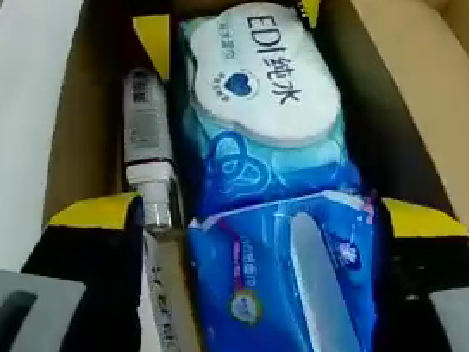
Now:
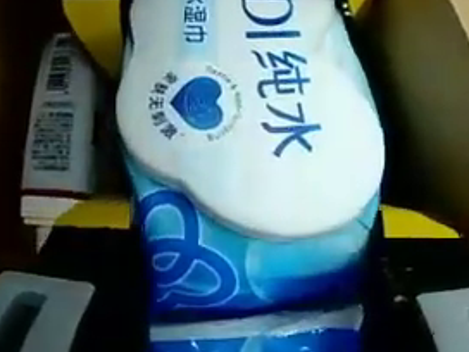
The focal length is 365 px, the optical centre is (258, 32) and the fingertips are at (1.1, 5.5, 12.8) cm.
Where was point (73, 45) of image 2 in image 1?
[146, 75]
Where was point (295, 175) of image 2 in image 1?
[293, 113]
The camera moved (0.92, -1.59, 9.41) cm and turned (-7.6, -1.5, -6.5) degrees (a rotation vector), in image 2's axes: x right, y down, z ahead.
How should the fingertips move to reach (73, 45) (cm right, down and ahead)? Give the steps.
Match in image 1: (146, 75)
Lens distortion: too large to triangulate
Depth ≈ 14.0 cm
Right of the camera ≈ -7.8 cm
Down from the camera ≈ 0.6 cm
From the fingertips = (right, down, depth) − fingertips = (-7.8, 0.6, 14.0) − (1.1, 5.5, 12.8) = (-8.9, -4.9, 1.2) cm
Between the fingers? no
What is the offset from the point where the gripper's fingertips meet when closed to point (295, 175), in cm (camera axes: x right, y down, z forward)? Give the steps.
Match in image 1: (293, 113)
Lens distortion: small
With the camera's turn undone = (293, 113) rotated by (7.6, 1.5, 6.5) degrees = (295, 67)
Parallax in y = 67 − 175 = -108 px
Pixels from centre = 67 − 32 = 35 px
Depth = (focal length × move down − pixels from centre × move ahead) / parallax = (365 × (-1.59) − 35 × 9.41) / (-108) = (-580.35 − 329.35) / (-108) = -909.7 / (-108) = 8.4 cm
Right of the camera ≈ 0.9 cm
Down from the camera ≈ 3.5 cm
From the fingertips = (right, down, depth) − fingertips = (0.9, 3.5, 8.4) − (1.1, 5.5, 12.8) = (-0.2, -2.0, -4.4) cm
Between the fingers? no
